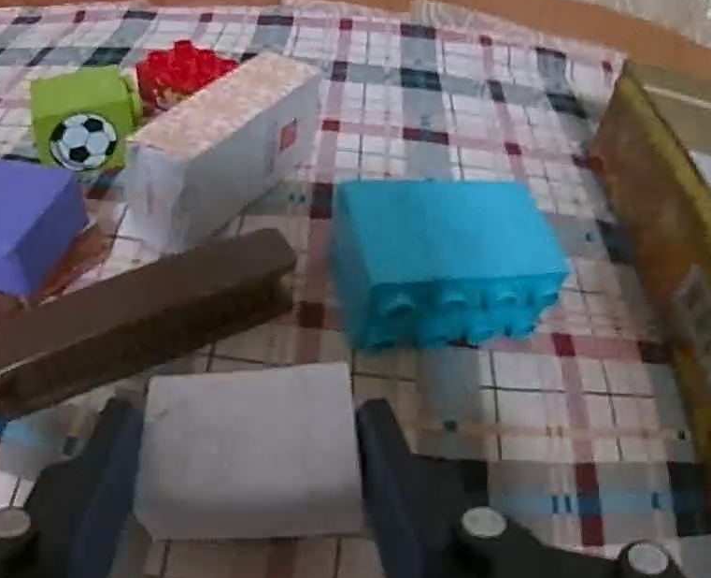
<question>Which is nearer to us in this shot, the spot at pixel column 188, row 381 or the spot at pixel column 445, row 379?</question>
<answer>spot at pixel column 188, row 381</answer>
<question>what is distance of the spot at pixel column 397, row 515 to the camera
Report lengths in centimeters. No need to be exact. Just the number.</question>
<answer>9</answer>
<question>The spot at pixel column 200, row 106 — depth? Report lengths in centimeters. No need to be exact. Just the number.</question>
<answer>17</answer>
